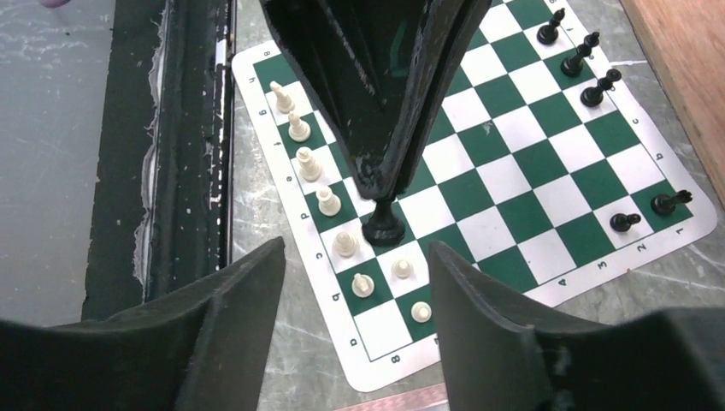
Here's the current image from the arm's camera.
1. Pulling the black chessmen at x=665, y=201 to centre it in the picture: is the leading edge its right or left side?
left
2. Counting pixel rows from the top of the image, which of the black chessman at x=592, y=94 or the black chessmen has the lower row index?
the black chessman
